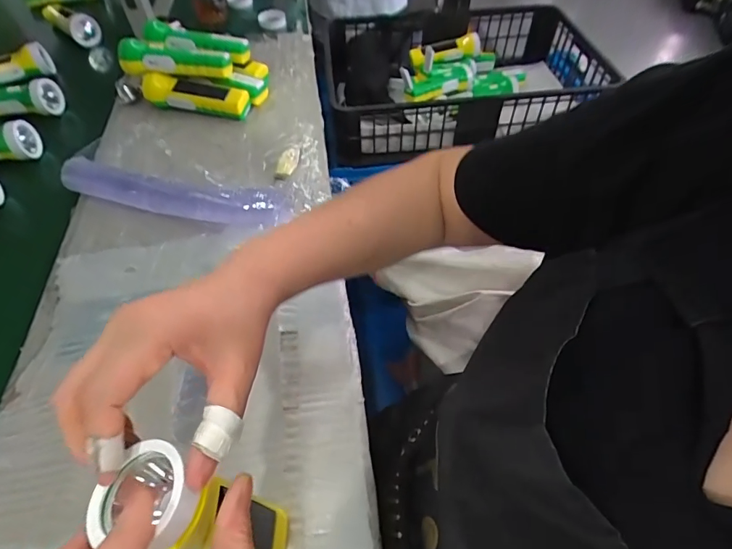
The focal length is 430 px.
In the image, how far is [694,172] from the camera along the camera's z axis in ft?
0.648

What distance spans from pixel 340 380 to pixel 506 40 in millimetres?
1139

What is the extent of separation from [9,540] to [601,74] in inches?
46.38

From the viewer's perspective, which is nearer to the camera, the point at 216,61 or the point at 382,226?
the point at 382,226

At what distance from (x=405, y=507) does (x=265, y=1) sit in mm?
990

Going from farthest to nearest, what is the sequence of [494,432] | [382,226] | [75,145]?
[75,145] > [382,226] > [494,432]

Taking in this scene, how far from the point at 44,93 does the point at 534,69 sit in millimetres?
1065

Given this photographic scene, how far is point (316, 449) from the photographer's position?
37.7cm

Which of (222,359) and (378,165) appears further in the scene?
(378,165)

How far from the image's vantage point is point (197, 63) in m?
0.646

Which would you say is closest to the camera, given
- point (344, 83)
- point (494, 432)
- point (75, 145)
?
point (494, 432)

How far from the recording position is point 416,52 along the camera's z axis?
39.33 inches

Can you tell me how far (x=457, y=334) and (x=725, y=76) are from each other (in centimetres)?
54.0

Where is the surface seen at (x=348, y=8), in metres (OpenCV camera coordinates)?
(-0.053, -0.791, 1.288)

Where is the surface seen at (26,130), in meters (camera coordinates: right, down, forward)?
(-0.495, -0.211, 0.632)

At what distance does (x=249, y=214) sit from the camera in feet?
1.692

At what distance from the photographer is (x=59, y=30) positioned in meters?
0.883

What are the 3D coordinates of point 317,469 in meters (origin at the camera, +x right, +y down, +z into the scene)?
(-0.041, 0.166, 0.368)

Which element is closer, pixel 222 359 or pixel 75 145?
pixel 222 359

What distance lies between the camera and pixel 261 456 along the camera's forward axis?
37.3cm

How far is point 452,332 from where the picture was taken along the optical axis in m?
0.709

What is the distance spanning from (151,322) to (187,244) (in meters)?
0.336

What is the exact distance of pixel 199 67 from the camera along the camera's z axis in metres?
0.646
